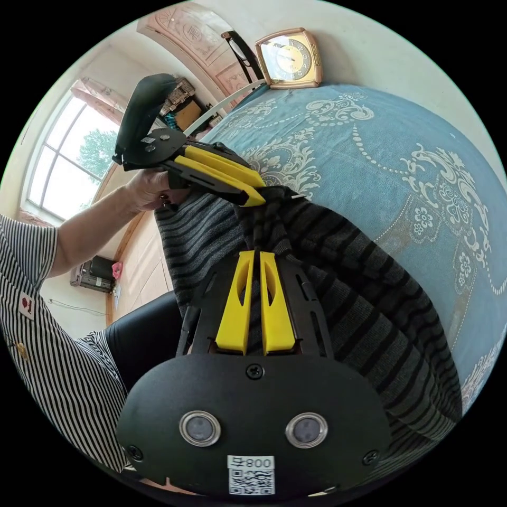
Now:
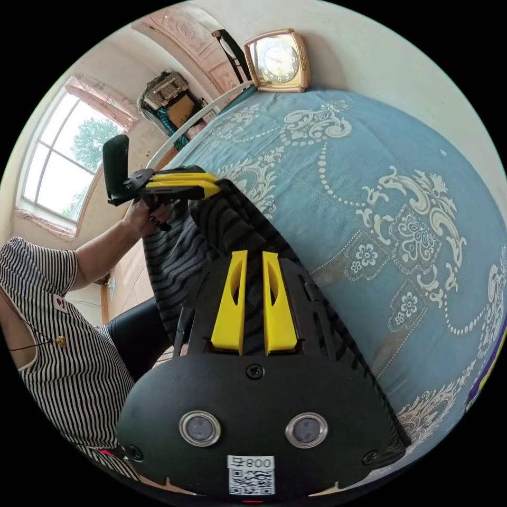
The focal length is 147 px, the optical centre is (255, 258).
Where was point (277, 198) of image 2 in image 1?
[320, 168]
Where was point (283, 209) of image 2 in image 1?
[330, 178]
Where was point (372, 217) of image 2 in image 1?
[417, 184]
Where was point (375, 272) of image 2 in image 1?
[435, 234]
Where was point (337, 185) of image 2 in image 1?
[378, 156]
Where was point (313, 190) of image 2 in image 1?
[356, 161]
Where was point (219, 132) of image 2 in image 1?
[237, 123]
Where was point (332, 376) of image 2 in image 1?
on the gripper
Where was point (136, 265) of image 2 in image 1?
[143, 272]
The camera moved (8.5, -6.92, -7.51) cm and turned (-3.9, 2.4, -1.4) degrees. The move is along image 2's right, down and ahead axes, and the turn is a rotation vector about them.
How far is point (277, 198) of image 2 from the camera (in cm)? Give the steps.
In image 1: (320, 168)
Lens distortion: too large to triangulate
Estimated depth ≈ 34.3 cm
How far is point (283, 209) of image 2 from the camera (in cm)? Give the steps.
In image 1: (330, 178)
Lens distortion: too large to triangulate
Estimated depth ≈ 32.8 cm
